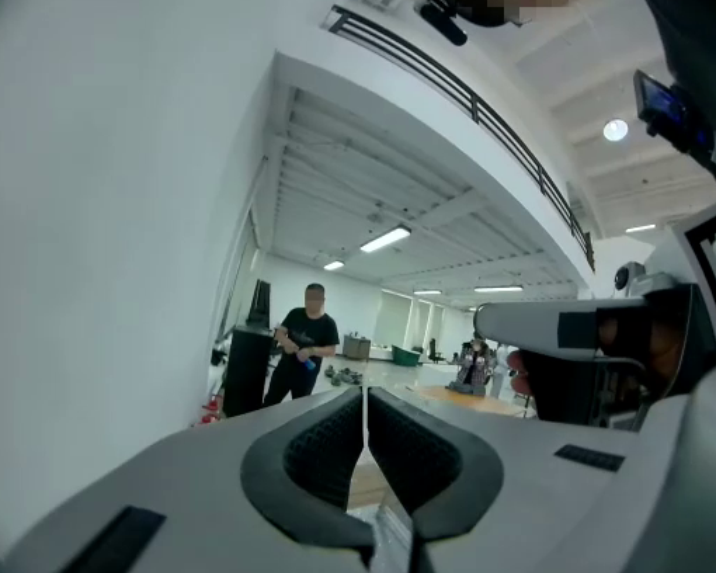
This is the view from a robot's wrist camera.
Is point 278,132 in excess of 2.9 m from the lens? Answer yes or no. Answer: no
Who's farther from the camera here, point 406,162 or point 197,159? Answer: point 406,162
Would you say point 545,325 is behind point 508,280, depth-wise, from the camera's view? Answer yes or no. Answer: no
